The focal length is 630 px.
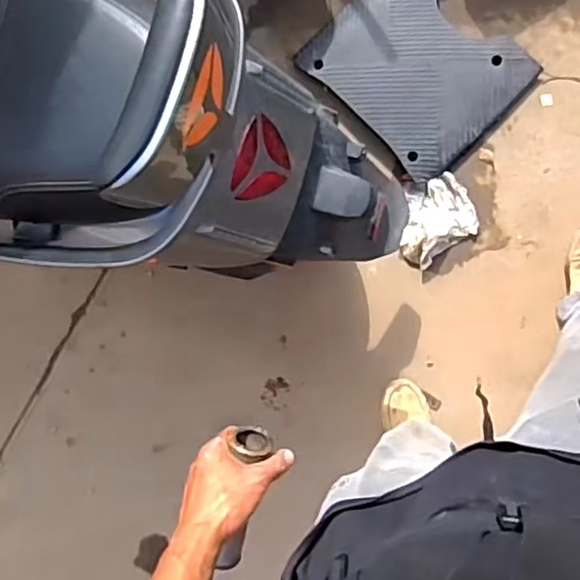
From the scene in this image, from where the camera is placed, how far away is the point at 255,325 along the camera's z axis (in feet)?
5.031

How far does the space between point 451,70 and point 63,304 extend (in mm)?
1115

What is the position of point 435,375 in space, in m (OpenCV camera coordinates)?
(0.340, 0.191, 1.452)

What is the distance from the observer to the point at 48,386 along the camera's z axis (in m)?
1.732

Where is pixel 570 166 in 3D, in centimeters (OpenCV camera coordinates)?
(65.5, -28.9, 138.4)

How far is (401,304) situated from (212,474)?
890 mm

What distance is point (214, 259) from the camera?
149.7 centimetres

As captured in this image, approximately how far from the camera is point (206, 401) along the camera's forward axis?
1642mm

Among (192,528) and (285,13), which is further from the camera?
(285,13)

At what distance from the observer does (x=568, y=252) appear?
1358mm

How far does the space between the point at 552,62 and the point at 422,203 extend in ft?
1.543

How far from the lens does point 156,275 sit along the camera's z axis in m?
1.594

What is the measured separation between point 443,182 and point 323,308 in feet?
1.348

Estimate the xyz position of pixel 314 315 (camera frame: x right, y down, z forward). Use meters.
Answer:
(0.064, 0.054, 1.510)

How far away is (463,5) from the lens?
1.433m

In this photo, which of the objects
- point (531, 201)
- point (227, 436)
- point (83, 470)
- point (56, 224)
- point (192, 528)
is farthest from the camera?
point (83, 470)

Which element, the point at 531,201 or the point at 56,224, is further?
the point at 531,201

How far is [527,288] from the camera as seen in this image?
1.394 meters

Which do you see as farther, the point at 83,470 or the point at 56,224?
the point at 83,470

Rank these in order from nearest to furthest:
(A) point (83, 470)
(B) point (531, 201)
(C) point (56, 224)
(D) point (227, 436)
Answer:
1. (D) point (227, 436)
2. (C) point (56, 224)
3. (B) point (531, 201)
4. (A) point (83, 470)

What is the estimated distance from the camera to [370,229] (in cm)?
117.7

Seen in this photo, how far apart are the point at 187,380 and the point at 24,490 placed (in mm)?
542

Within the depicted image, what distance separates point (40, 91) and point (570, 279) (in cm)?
108.3
